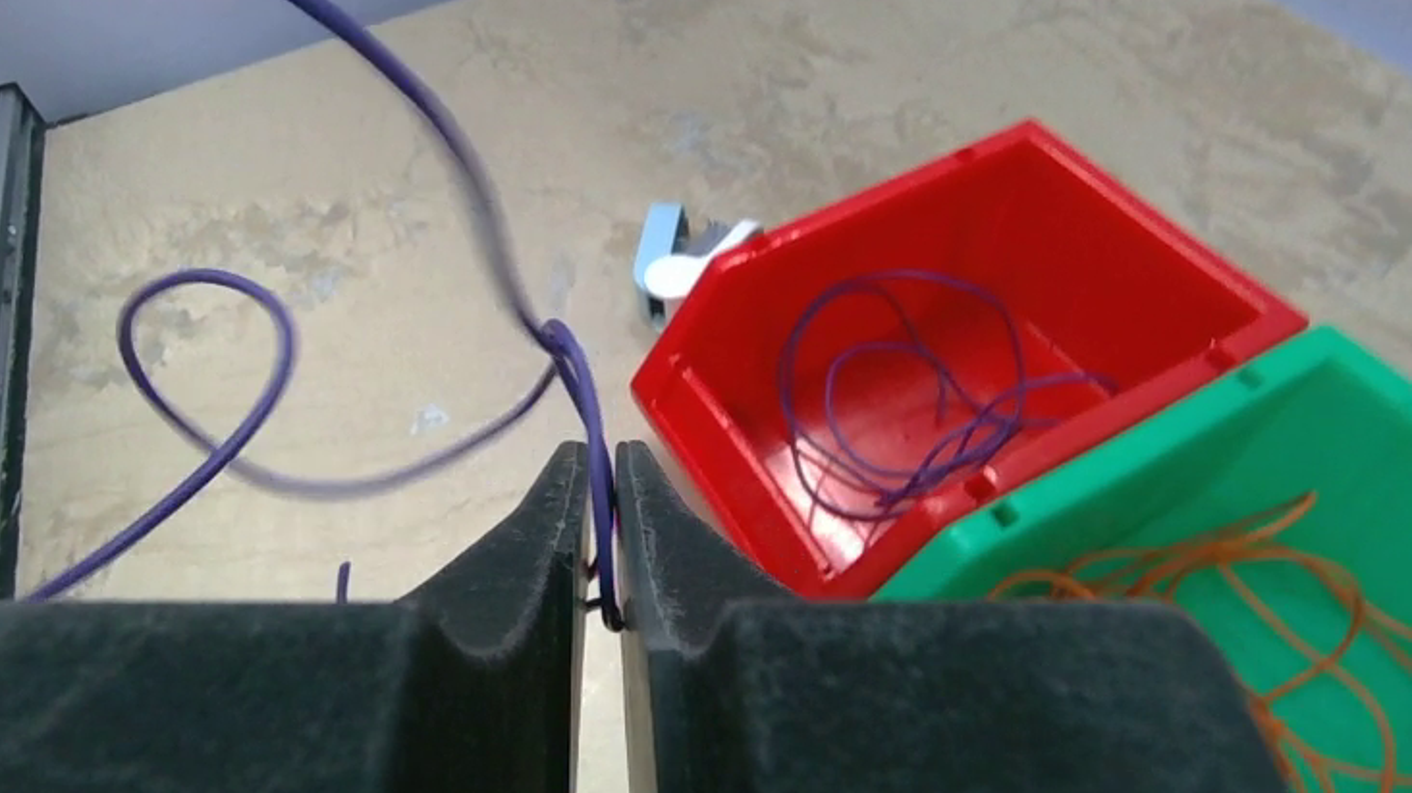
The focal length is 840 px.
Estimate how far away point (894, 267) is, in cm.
33.1
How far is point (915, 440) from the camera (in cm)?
32.9
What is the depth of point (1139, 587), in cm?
27.4
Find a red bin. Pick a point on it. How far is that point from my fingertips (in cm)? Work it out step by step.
Where the fingertips would meet: pixel (600, 456), depth ≈ 15.0 cm
Red bin: pixel (1137, 309), depth ≈ 29.7 cm
Ahead = object depth − fingertip depth = 29.7 − 15.0 = 14.7 cm
Right of the fingertips ≈ 19.0 cm
Down from the fingertips ≈ -3.7 cm
Straight-line distance = √(ahead² + right² + down²) = √(14.7² + 19.0² + (-3.7)²) = 24.3 cm
